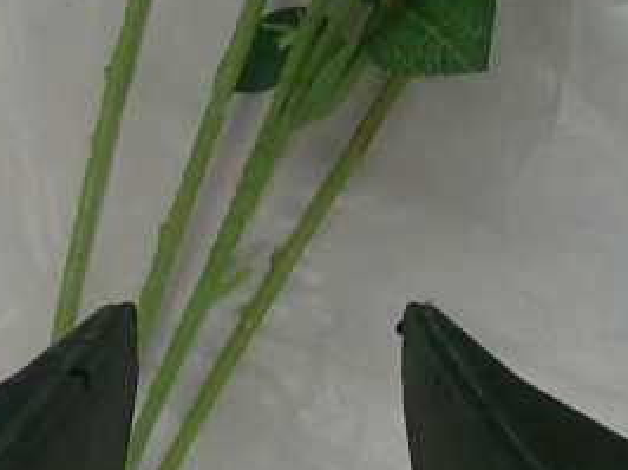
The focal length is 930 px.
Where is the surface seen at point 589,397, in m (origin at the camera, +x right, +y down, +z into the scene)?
(0.071, 0.042, 0.244)

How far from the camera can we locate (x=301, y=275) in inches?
9.78

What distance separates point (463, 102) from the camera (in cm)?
23.0

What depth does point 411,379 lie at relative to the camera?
13.8 centimetres

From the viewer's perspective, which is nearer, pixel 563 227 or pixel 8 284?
pixel 563 227

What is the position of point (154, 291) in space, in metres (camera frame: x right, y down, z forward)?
(-0.044, 0.016, 0.255)

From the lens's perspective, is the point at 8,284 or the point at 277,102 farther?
the point at 8,284

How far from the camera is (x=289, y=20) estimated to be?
0.23 m

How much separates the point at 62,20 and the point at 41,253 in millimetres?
66

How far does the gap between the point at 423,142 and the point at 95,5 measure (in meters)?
0.09

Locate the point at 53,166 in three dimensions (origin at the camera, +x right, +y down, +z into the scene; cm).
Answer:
(-7.2, -1.9, 25.3)

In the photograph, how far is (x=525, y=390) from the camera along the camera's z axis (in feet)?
0.35

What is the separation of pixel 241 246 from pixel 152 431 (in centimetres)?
6.2

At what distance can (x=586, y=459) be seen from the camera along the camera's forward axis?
0.284 feet

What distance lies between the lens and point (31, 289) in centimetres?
26.3

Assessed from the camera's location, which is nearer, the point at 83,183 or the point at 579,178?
the point at 579,178

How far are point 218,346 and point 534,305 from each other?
8.5 centimetres

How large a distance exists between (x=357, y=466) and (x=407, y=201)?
0.251 feet

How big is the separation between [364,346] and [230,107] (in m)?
0.07

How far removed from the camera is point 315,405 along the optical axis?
257 millimetres

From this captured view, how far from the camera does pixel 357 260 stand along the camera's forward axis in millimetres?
245
